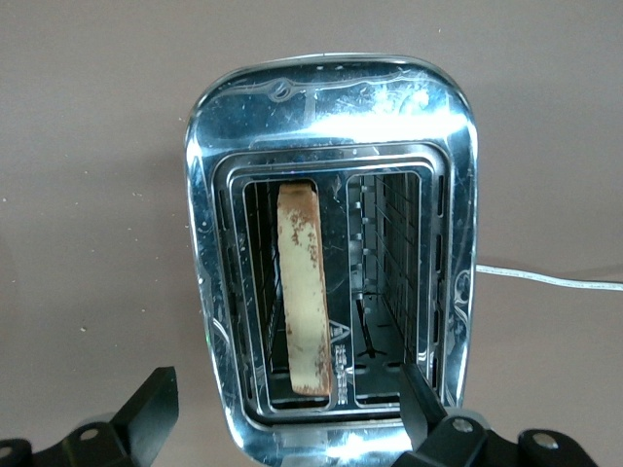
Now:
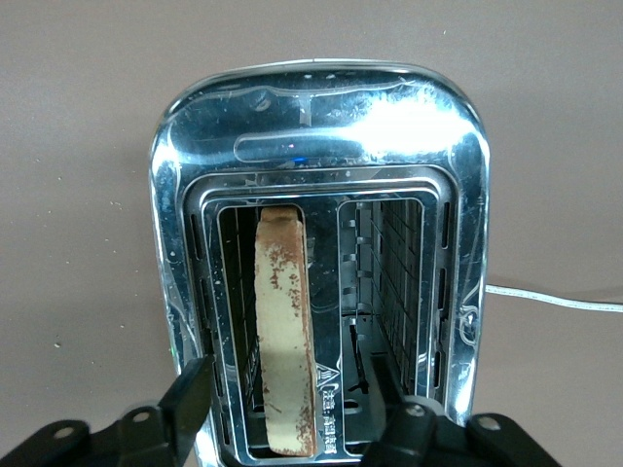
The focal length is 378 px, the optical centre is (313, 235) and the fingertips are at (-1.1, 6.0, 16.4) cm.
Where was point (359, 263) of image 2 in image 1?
[365, 241]
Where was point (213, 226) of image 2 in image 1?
[239, 198]
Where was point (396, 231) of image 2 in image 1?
[398, 210]
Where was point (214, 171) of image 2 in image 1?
[240, 151]
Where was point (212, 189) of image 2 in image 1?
[238, 167]
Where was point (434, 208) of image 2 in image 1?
[430, 180]
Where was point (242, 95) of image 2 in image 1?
[264, 85]
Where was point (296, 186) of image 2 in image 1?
[310, 163]
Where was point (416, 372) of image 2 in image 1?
[417, 328]
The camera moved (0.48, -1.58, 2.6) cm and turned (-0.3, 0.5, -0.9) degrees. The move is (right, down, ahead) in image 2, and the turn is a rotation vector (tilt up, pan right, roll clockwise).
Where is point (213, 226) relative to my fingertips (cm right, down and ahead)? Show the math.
Same point in image 1: (239, 198)
Lens distortion: small
Corrected for the turn = (239, 198) rotated by (0.3, -0.5, 0.9) degrees = (236, 195)
Shift in y = 195 - 226 = -31 px
Pixels from centre = 195 - 235 = -40 px
Depth = (focal length · move down - pixels from centre · move ahead) / shift = (378 · (-1.58) - (-40) · 2.6) / (-31) = (-597.24 - (-104)) / (-31) = -493.24 / (-31) = 15.9 cm
Right of the camera = (x - centre x) · depth / focal length = (213 - 313) · 15.9 / 378 = -4.2 cm
Down from the camera = (y - centre y) · depth / focal length = (226 - 235) · 15.9 / 378 = -0.4 cm
From the fingertips = (right, down, depth) - fingertips = (-4.2, -0.4, 15.9) - (-1.1, 6.0, 16.4) = (-3.1, -6.4, -0.5) cm
Would the fingertips close on that exact spot? no
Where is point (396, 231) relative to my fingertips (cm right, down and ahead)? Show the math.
Same point in image 1: (398, 210)
Lens distortion: small
Corrected for the turn = (398, 210) rotated by (0.3, -0.5, 0.9) degrees = (395, 209)
Shift in y = 209 - 231 = -22 px
Pixels from centre = 209 - 235 = -26 px
Depth = (focal length · move down - pixels from centre · move ahead) / shift = (378 · (-1.58) - (-26) · 2.6) / (-22) = (-597.24 - (-67.6)) / (-22) = -529.64 / (-22) = 24.1 cm
Right of the camera = (x - centre x) · depth / focal length = (396 - 313) · 24.1 / 378 = 5.3 cm
Down from the camera = (y - centre y) · depth / focal length = (231 - 235) · 24.1 / 378 = -0.3 cm
From the fingertips = (right, down, depth) - fingertips = (5.3, -0.3, 24.1) - (-1.1, 6.0, 16.4) = (6.4, -6.3, 7.7) cm
Would the fingertips close on that exact spot? no
